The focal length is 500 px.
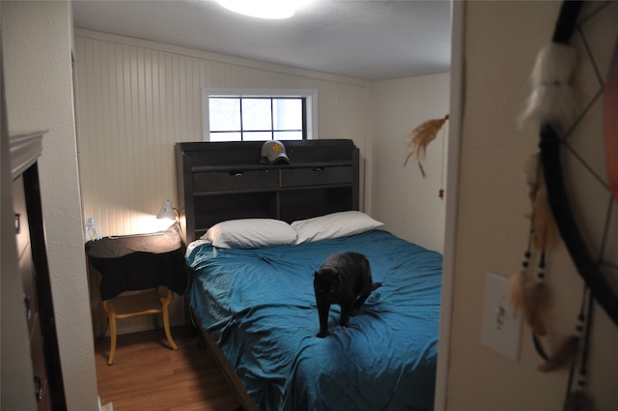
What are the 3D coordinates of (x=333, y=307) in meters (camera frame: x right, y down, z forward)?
(0.13, 0.54, 2.63)

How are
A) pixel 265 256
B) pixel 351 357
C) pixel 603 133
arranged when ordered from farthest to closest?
pixel 265 256 > pixel 351 357 > pixel 603 133

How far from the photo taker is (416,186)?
4309mm

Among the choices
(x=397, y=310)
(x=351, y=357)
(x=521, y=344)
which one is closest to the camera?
(x=521, y=344)

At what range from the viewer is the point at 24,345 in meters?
0.90

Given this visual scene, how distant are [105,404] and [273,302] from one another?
4.22 feet

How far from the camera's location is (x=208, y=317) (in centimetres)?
316

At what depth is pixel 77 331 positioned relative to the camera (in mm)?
2596

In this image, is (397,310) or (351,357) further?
(397,310)

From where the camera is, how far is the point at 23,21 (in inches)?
88.7

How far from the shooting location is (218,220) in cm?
430

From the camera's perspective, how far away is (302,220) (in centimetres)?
452

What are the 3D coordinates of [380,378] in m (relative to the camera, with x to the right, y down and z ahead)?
(0.29, 0.71, 2.03)

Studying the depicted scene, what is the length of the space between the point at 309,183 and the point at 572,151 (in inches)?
142

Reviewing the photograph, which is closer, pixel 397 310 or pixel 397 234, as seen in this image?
pixel 397 310

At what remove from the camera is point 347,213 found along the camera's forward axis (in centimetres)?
439

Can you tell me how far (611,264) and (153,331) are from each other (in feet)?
12.9

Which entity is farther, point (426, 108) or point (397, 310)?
point (426, 108)

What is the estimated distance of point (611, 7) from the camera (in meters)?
0.67

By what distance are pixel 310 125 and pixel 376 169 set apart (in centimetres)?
78

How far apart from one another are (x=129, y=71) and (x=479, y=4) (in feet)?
11.5

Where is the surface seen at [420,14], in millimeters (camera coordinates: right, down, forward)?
(565, -963, 2518)

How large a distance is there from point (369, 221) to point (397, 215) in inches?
18.7
